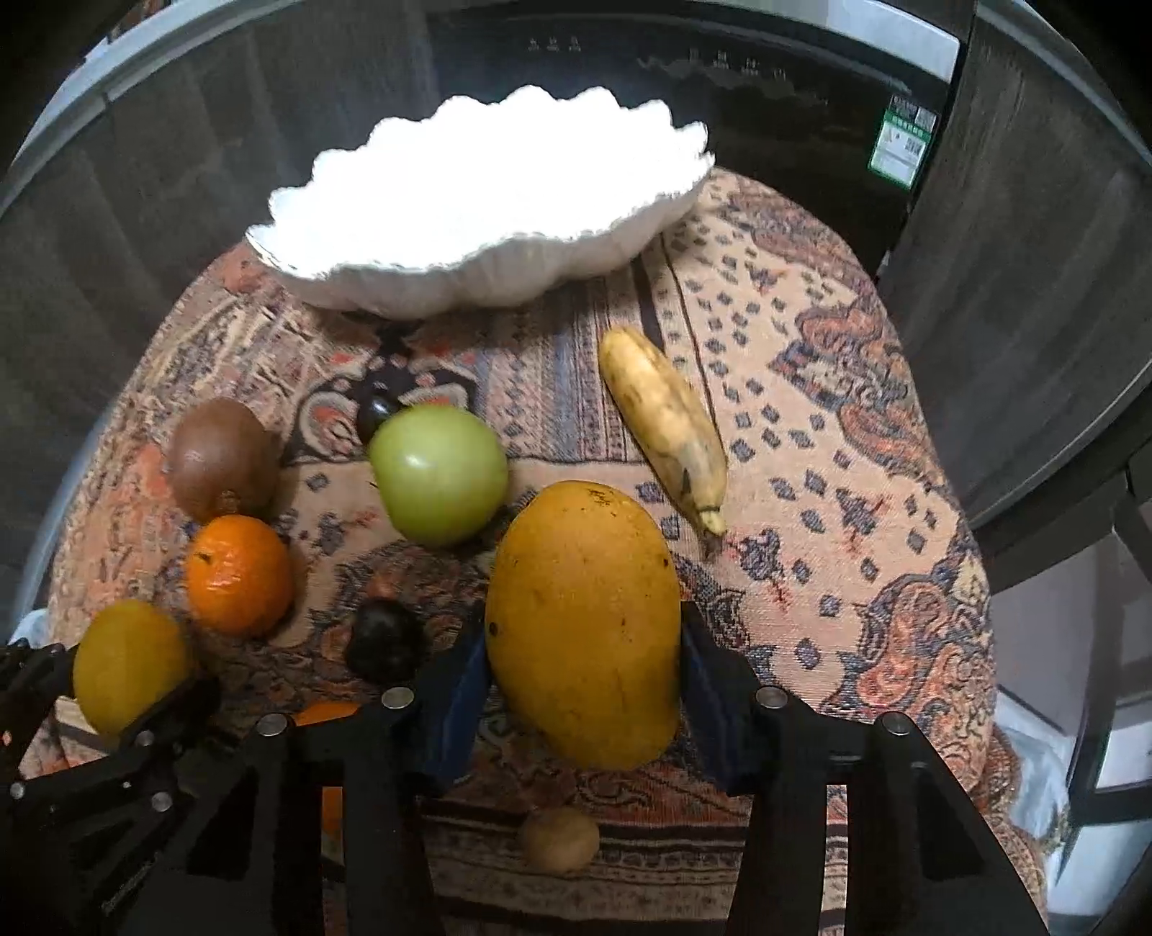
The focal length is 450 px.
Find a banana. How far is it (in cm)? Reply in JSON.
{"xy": [666, 417], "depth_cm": 14.9}
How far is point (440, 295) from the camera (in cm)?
16.9
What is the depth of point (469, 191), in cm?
27.1
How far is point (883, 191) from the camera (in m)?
0.259
